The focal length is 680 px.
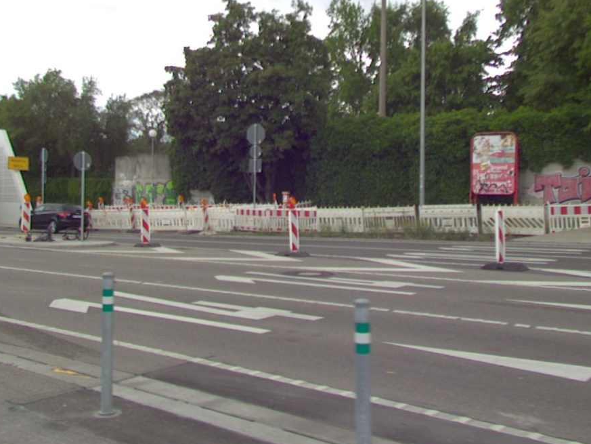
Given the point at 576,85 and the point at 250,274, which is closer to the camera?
the point at 250,274

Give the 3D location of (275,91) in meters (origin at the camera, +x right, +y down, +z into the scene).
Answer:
(-1.01, -6.21, 32.73)

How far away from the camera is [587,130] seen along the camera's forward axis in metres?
26.9

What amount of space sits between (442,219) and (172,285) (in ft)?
47.4

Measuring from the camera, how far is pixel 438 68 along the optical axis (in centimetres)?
4286

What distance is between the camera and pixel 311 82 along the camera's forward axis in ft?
108

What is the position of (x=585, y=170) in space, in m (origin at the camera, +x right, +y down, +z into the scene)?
(11.92, -2.09, 28.38)

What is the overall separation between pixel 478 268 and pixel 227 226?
17481mm

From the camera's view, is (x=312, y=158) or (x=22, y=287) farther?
(x=312, y=158)

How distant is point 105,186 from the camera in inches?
2016

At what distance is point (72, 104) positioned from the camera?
54480mm

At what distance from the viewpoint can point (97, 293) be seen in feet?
35.0

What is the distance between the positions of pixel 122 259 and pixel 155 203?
23523 mm

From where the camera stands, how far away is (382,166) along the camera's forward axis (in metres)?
32.9

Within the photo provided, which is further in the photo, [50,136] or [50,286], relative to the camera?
[50,136]

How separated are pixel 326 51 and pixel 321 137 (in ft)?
17.6

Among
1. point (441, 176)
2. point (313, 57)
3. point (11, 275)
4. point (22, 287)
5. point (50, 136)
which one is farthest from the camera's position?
point (50, 136)

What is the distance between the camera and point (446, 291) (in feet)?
34.9

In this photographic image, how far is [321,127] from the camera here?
3479 centimetres

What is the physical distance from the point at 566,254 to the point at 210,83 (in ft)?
66.0

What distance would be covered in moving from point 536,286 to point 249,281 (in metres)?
4.81

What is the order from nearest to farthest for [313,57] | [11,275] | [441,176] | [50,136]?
1. [11,275]
2. [441,176]
3. [313,57]
4. [50,136]

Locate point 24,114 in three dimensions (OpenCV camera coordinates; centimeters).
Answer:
(-2260, -872, 5491)
